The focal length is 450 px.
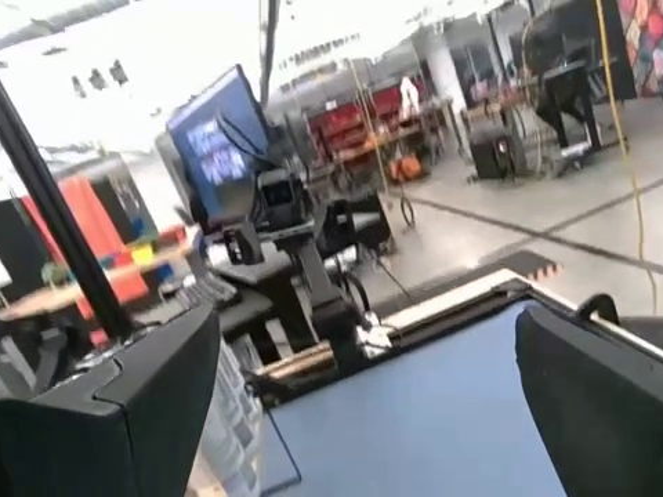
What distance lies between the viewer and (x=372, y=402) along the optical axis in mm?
779

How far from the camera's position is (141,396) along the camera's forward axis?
0.222ft

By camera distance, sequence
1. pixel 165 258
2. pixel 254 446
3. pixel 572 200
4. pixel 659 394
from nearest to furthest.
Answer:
1. pixel 659 394
2. pixel 254 446
3. pixel 165 258
4. pixel 572 200

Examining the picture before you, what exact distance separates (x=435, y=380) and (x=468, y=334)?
0.451 feet

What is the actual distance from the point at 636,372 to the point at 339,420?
750 mm

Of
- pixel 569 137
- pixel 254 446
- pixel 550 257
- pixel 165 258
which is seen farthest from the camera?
pixel 569 137

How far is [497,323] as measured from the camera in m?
0.860

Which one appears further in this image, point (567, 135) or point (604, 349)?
point (567, 135)

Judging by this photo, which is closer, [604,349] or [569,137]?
[604,349]

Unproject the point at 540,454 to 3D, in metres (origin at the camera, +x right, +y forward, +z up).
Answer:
(0.261, 0.554, -0.257)

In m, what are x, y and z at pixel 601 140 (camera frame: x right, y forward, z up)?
(3.012, 4.992, 1.209)

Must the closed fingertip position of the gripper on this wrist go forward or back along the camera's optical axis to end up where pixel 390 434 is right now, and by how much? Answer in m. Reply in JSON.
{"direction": "forward", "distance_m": 0.581}

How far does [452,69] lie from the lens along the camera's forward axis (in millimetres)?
5341

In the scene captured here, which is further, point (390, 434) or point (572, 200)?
point (572, 200)

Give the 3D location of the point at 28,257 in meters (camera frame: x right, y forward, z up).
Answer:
(-2.179, 3.180, -0.065)

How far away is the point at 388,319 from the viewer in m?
1.038

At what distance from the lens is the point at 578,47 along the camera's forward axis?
4.829 meters

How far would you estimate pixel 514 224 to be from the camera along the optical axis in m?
3.918

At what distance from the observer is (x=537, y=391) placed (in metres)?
0.094

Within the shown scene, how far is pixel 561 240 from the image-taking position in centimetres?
326.9

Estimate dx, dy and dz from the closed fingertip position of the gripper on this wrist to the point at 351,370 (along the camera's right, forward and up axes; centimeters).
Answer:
(3.0, 77.0, -22.1)

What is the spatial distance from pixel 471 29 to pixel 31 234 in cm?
493.0

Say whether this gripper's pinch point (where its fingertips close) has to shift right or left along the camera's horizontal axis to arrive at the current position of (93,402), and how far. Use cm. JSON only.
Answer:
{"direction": "left", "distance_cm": 4.2}

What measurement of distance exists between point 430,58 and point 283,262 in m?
4.777

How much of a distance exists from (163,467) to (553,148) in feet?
18.820

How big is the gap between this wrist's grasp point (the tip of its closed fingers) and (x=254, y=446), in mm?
440

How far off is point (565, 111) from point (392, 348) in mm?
5044
